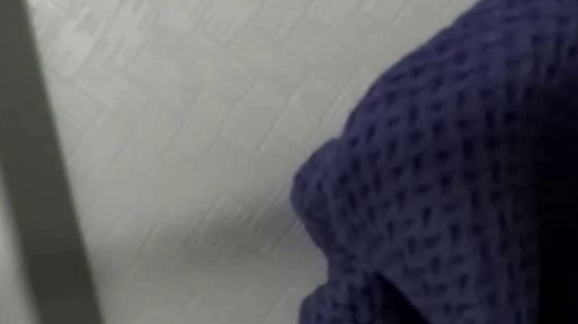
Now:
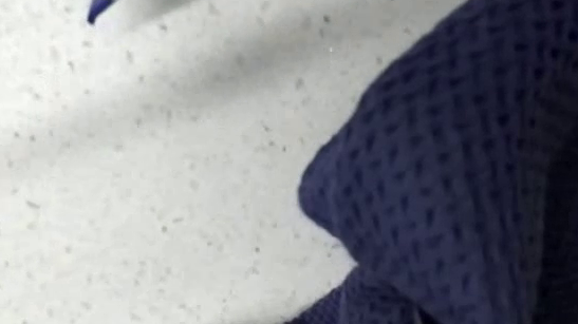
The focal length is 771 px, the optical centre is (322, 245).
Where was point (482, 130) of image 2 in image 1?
moved
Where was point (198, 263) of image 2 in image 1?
out of view
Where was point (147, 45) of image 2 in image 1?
out of view
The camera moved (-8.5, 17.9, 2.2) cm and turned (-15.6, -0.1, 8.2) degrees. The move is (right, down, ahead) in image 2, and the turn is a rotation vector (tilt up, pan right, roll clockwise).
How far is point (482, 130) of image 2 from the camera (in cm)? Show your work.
Match in image 1: it moved, so can't triangulate
Depth ≈ 13.3 cm
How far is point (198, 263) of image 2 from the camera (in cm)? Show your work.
Match in image 1: out of view, so can't triangulate
Depth ≈ 27.4 cm
